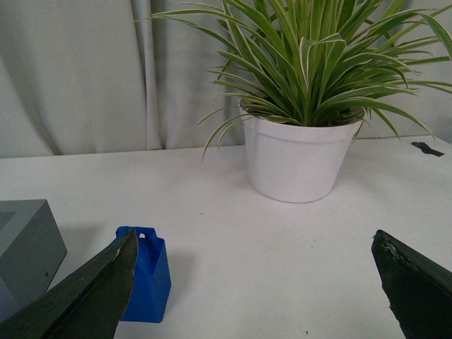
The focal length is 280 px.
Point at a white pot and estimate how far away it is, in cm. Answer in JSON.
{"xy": [296, 157], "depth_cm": 37.9}
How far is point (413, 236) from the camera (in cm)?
36.8
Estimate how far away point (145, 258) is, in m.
0.241
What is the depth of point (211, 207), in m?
0.421
